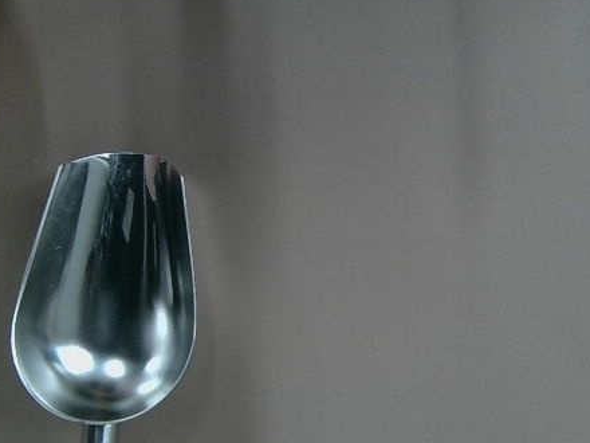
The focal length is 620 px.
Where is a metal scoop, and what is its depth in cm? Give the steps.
Position in the image: (103, 321)
Endpoints: (13, 351), (168, 394)
Apparent span = sqrt((168 - 13)^2 + (394 - 351)^2) = 161 px
Actual span ≈ 8.5 cm
Depth = focal length * actual span / apparent span = 620 * 8.5 / 161 = 32.7 cm
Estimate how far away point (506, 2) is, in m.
0.35
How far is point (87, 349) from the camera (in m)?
0.33
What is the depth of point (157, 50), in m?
0.35
